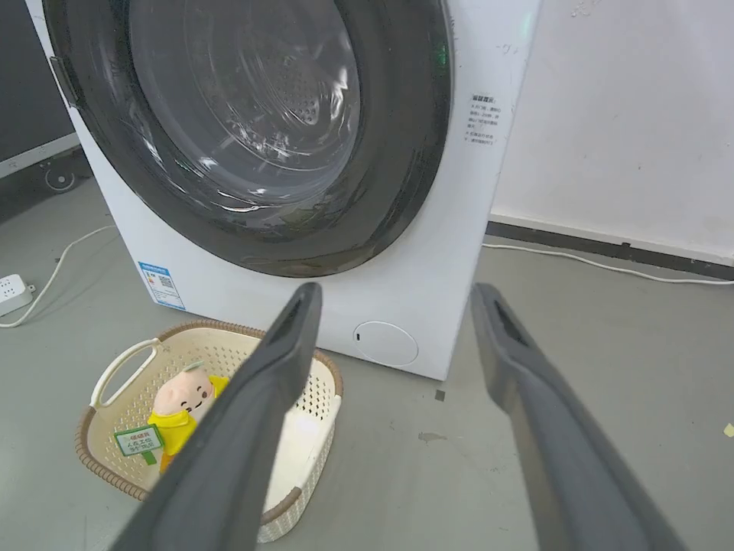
Say the depth of pixel (249, 282).
Options: 647 mm | 145 mm | 306 mm | 1367 mm
Answer: 647 mm
Report the depth value at pixel (435, 195).
Options: 1936 mm | 437 mm | 718 mm | 1178 mm
Answer: 437 mm
Give the 3D distance separating pixel (51, 128) and pixel (287, 248).
Options: 1592 mm | 1087 mm | 743 mm
Answer: 1087 mm
Depth-wise, which is further back, pixel (562, 266) or pixel (51, 128)?
Options: pixel (51, 128) | pixel (562, 266)
Answer: pixel (51, 128)
